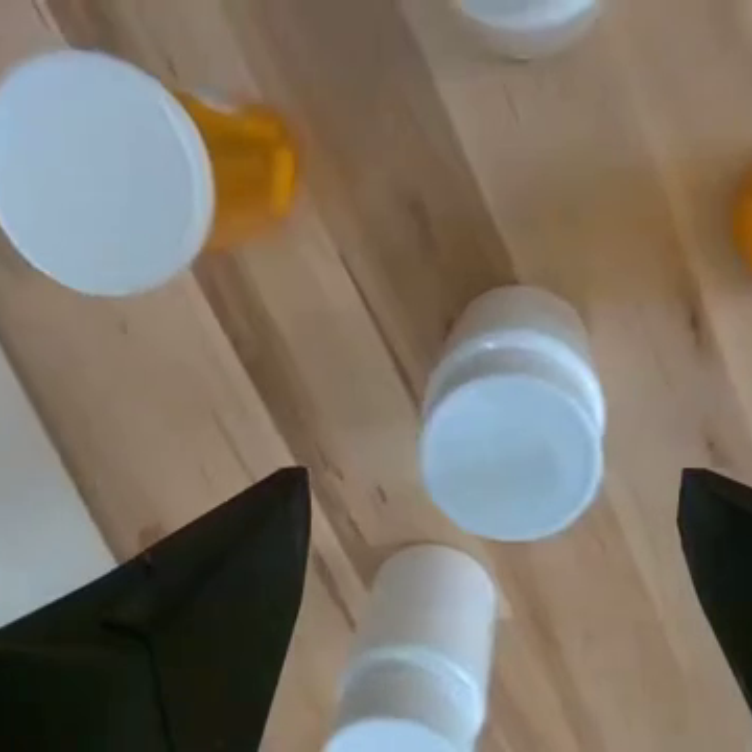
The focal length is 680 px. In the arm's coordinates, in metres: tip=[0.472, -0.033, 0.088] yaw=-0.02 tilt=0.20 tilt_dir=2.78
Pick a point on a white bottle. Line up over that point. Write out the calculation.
White bottle: pixel (512, 420)
Going straight down, the gripper lands at: (513, 444)
Error right in the image ≈ 0.000 m
Error up in the image ≈ 0.005 m
Image right, in the arm's axes = (cos(yaw), sin(yaw)) = (cos(-0.02), sin(-0.02)) = (1.000, -0.020)
Image up, in the arm's axes = (-sin(yaw), cos(yaw)) = (0.020, 1.000)
Move = error right × image right + error up × image up = 0.000 × (1.000, -0.020) + 0.005 × (0.020, 1.000) = (0.000, 0.005) m
Target = tip + move = (0.472, -0.033) + (0.000, 0.005) = (0.472, -0.028) m
Distance to move = √(0.000² + 0.005²) = 0.005 m
Lined up to begin with (within 0.02 m)? 0.005 < 0.02, so yes
